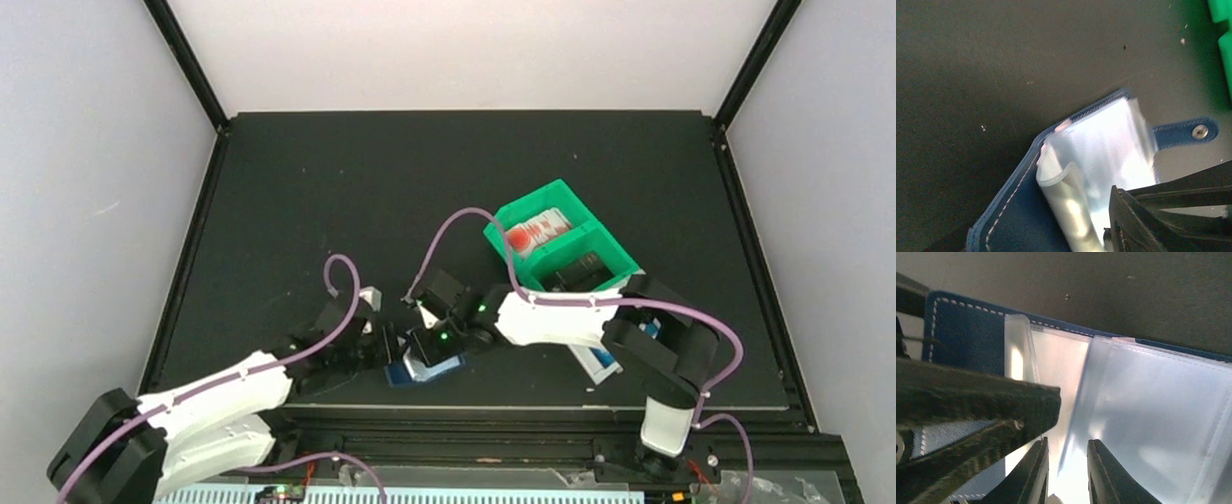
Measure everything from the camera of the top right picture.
Should the TCP slide left or right to align with the card holder at (1017, 210)?
1: right
2: left
2
Distance of the card holder at (1017, 210) from the lens?
1: 4.6 cm
2: 2.5 cm
3: 8.7 cm
3
